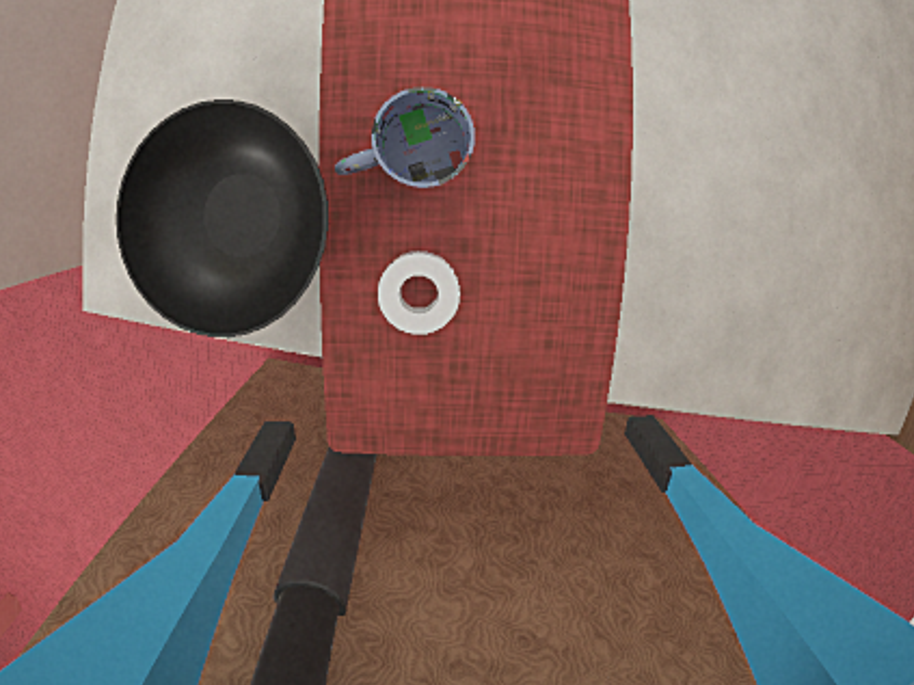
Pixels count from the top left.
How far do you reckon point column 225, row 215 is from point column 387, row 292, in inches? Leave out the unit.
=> 6
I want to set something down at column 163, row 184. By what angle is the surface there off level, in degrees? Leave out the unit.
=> 51
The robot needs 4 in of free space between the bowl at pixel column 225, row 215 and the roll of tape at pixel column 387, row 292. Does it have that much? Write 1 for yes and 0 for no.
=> 0
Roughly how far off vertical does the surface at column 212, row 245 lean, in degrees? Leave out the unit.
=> 83
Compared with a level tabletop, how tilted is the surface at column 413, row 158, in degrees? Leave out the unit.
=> 0
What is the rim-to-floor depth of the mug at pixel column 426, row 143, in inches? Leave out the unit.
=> 2
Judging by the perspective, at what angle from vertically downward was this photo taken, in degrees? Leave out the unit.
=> 18
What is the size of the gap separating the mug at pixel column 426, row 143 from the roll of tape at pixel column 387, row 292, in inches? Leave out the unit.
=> 2
